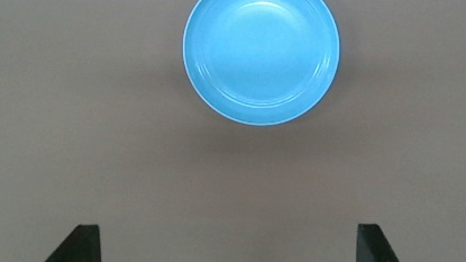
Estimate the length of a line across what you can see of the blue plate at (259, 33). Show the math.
True span ~ 19.6 cm
Opposite edges: (183, 48), (338, 48)
Span in pixels = 338 - 183 = 155 px
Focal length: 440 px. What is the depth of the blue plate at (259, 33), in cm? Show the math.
Distance = focal length * true span / span in pixels = 440 * 19.6 / 155 = 55.6 cm
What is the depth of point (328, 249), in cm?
62.9
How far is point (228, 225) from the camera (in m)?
0.625
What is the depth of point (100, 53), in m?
0.580
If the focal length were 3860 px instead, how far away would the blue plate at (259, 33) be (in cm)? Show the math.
Distance = focal length * true span / span in pixels = 3860 * 19.6 / 155 = 488.1 cm
